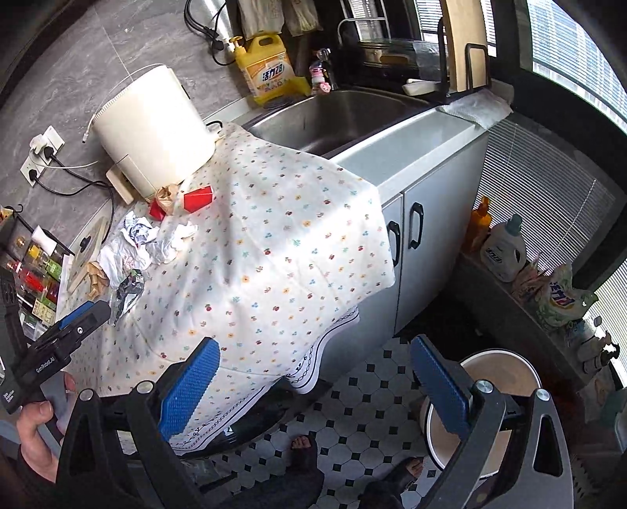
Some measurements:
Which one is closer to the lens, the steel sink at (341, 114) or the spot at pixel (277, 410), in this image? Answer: the steel sink at (341, 114)
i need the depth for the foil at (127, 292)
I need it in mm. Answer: about 259 mm
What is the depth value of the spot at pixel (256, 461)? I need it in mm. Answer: about 867 mm
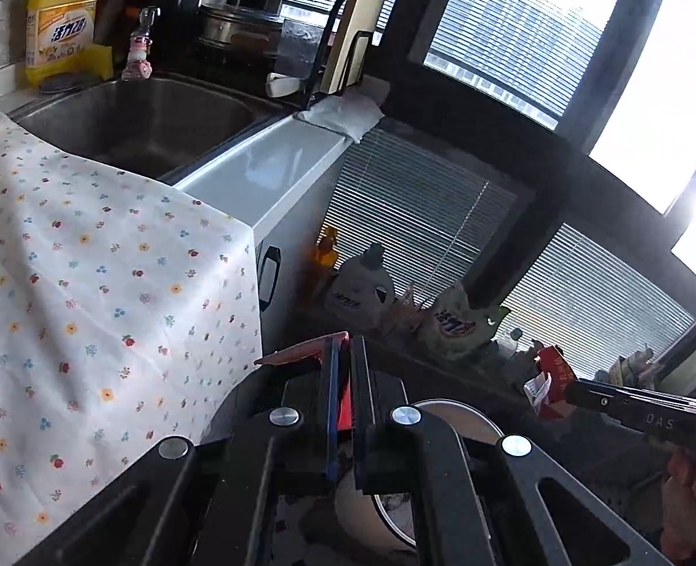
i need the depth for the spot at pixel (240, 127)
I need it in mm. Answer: about 490 mm
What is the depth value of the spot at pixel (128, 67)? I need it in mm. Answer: about 370 mm
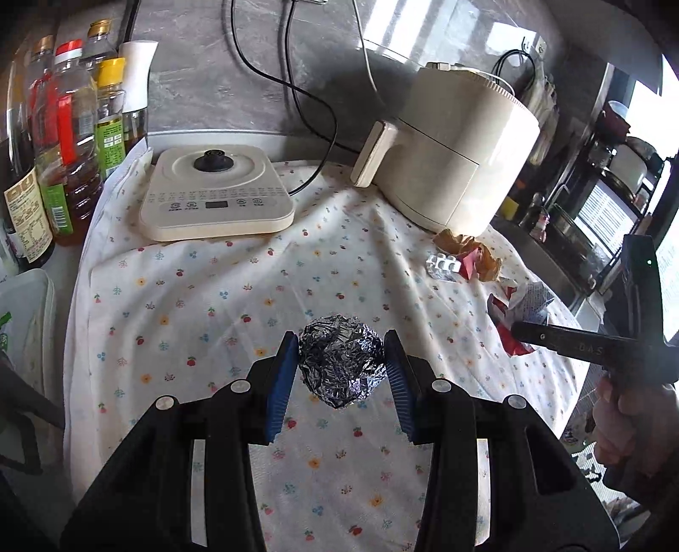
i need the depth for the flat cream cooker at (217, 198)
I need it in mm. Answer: about 252 mm
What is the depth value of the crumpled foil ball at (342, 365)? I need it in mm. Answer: about 105 mm
